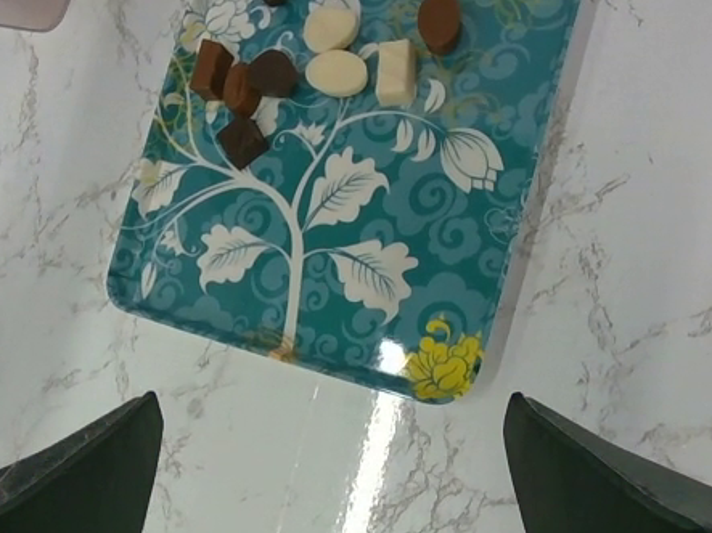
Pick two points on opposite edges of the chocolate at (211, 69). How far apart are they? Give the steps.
Real size ≈ 3.6 cm
Edge pixels: (204, 96), (219, 43)
Apparent size = √((219 - 204)² + (96 - 43)²) = 55 px
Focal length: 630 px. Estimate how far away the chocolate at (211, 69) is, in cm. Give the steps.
Distance from the camera = focal length × real size / apparent size = 630 × 3.6 / 55 = 41.2 cm
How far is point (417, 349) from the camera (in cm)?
35.3
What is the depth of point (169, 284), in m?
0.429
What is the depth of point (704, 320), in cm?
30.1
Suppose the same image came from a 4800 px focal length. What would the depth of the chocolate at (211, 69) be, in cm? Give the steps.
Distance from the camera = focal length × real size / apparent size = 4800 × 3.6 / 55 = 314.2 cm
